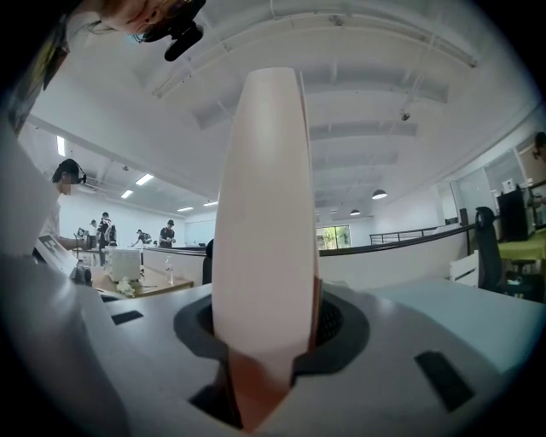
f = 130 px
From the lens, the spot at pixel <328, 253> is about 73.5 centimeters away.
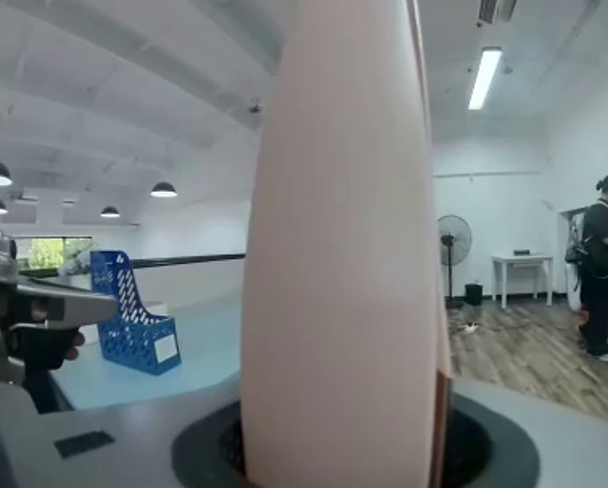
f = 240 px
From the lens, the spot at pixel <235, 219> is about 471.4 centimeters away.
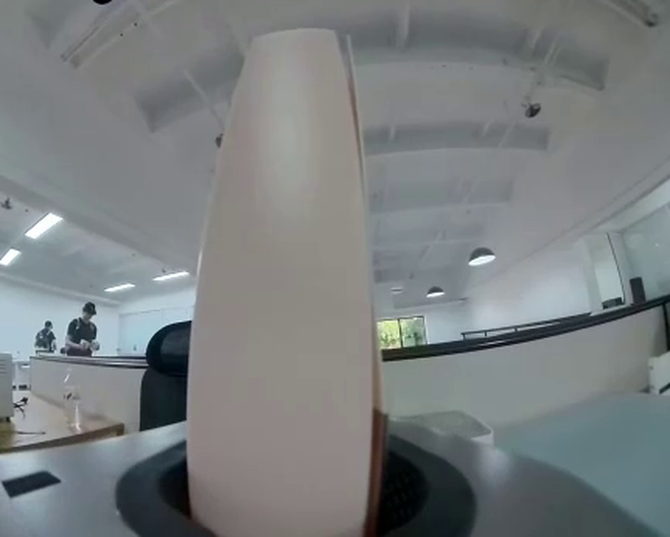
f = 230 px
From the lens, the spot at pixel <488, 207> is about 418.9 centimeters away.
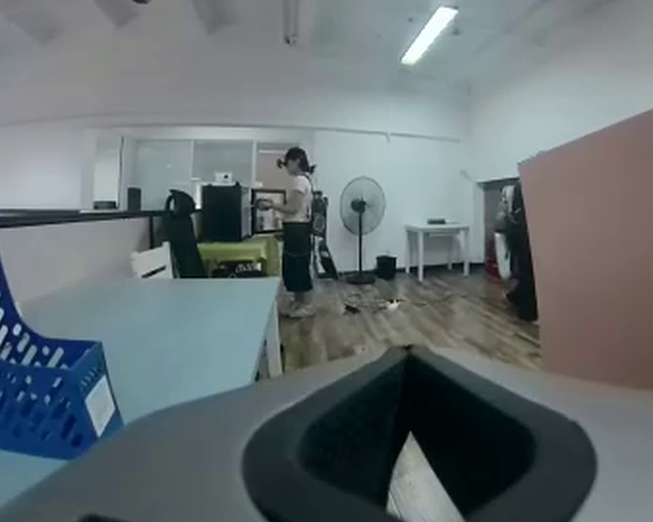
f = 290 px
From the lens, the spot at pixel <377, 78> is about 366.8 centimeters away.
